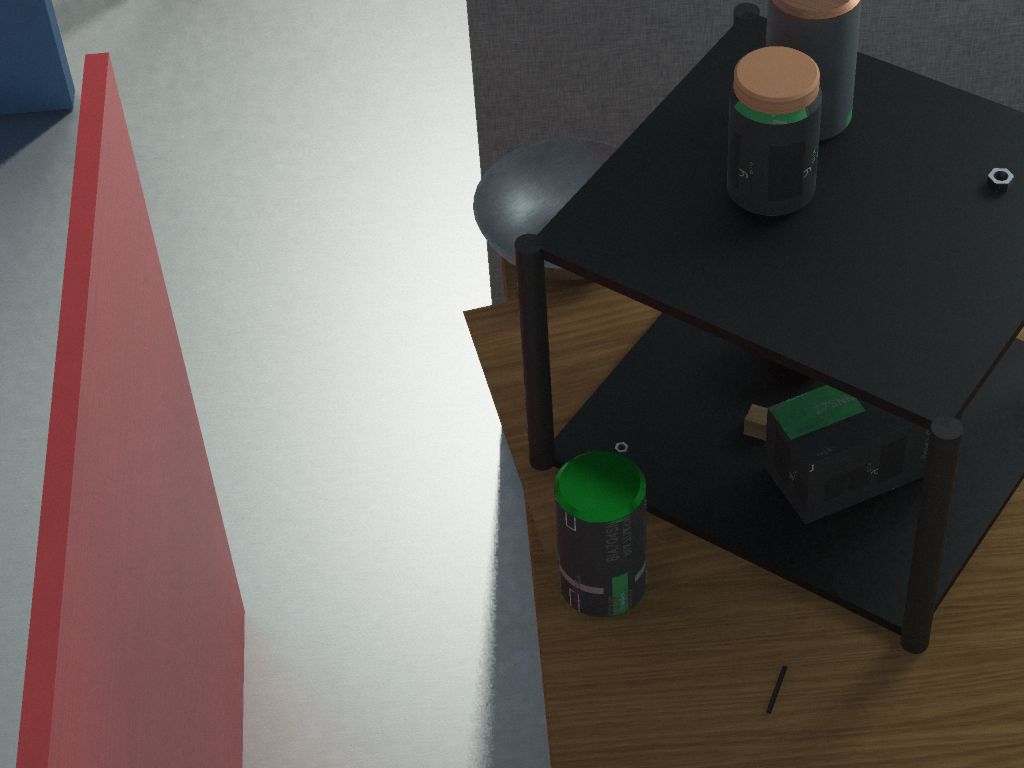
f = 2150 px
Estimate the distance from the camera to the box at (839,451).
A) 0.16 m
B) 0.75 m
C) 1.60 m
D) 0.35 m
C
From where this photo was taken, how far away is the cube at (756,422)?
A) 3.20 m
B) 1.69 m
B
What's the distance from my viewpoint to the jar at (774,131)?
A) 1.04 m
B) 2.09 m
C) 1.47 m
C
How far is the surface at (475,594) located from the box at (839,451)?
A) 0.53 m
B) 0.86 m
B
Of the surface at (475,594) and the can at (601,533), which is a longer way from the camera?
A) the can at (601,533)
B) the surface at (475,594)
B
